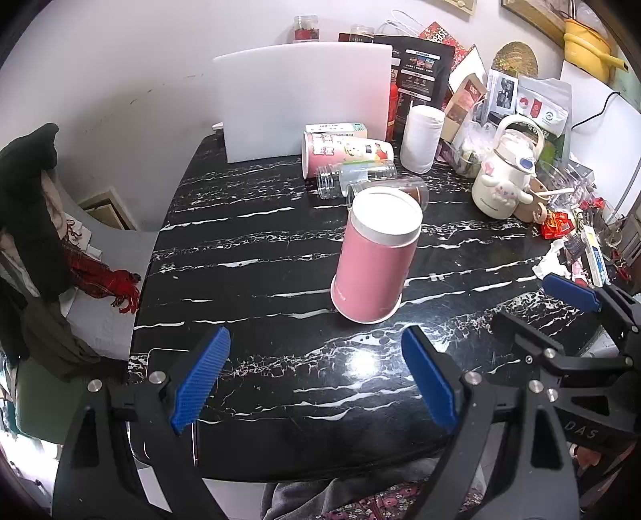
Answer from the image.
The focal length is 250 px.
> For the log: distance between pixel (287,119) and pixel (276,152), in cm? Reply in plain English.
The distance of pixel (287,119) from pixel (276,152) is about 8.0 centimeters.
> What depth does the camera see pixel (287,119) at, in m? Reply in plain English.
The z-distance from the camera to pixel (287,119) is 0.455 meters.
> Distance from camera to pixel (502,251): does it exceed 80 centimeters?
no
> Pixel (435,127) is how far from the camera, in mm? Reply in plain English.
Measured from the camera, pixel (435,127) is 382 millimeters away.
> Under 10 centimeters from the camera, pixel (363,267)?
no
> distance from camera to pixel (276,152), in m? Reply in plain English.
From the lens, pixel (276,152) is about 0.505 meters away.
